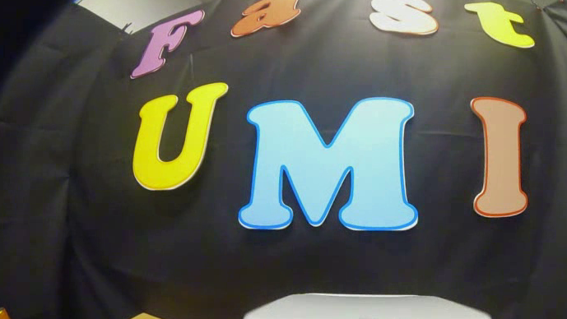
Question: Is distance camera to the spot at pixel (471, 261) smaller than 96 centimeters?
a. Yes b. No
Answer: a

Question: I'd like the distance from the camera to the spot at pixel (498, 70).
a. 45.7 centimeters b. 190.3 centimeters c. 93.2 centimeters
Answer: a

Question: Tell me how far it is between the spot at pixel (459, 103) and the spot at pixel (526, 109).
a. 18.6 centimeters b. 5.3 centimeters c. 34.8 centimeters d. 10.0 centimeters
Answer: a

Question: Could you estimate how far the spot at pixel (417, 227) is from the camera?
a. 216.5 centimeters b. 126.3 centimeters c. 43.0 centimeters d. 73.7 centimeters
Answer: c

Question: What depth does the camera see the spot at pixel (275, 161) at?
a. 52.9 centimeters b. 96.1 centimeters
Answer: a

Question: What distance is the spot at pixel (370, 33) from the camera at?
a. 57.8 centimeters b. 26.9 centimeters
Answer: a

